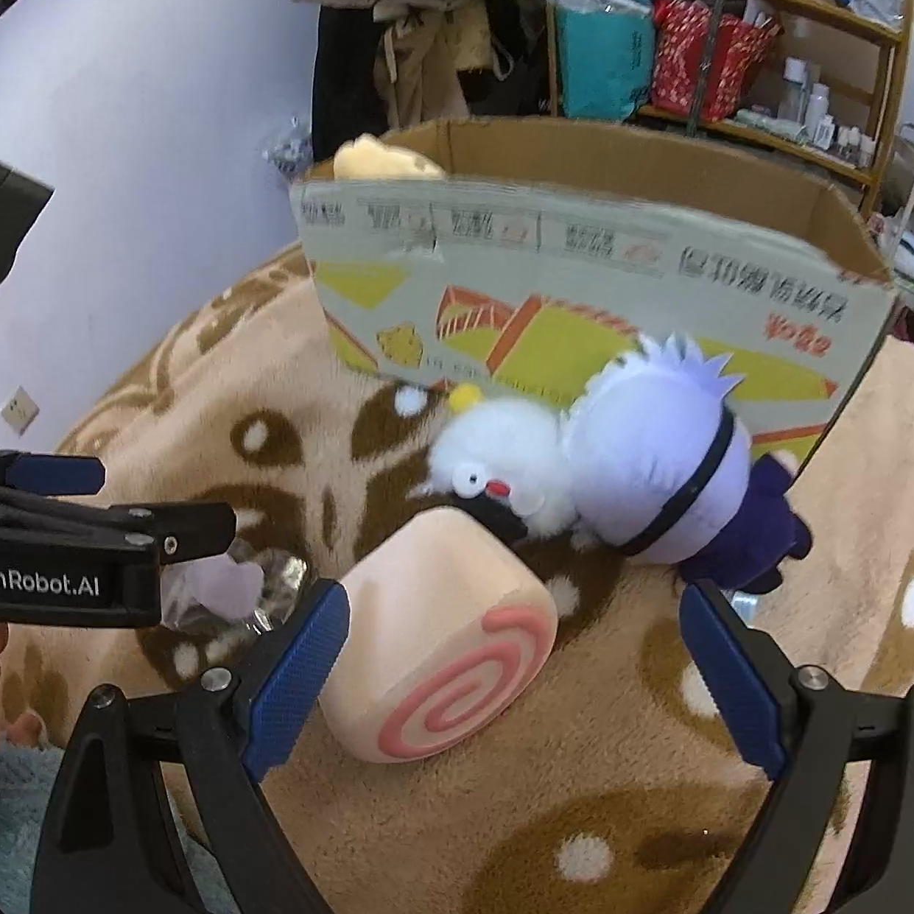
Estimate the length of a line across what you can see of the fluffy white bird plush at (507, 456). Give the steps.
Physical size ≈ 5.3 cm
Opposite edges: (442, 429), (570, 483)
Apparent size = √((570 − 442)² + (483 − 429)²) = 139 px
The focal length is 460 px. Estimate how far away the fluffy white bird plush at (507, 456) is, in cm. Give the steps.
Distance = focal length × physical size ÷ apparent size = 460 × 5.3 ÷ 139 = 17.5 cm
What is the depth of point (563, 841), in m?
0.121
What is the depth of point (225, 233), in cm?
86.1
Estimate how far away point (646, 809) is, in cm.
12.4
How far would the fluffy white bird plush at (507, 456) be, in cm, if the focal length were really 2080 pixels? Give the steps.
Distance = focal length × physical size ÷ apparent size = 2080 × 5.3 ÷ 139 = 79.3 cm
